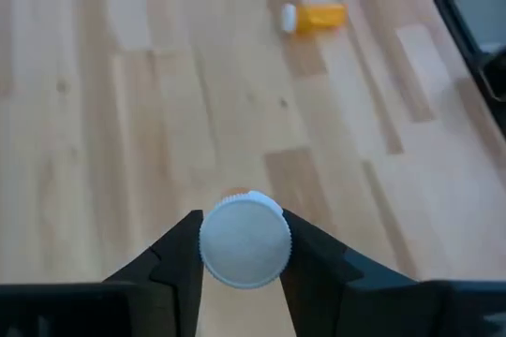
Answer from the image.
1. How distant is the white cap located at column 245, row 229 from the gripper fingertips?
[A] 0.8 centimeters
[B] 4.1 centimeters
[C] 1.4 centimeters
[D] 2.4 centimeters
D
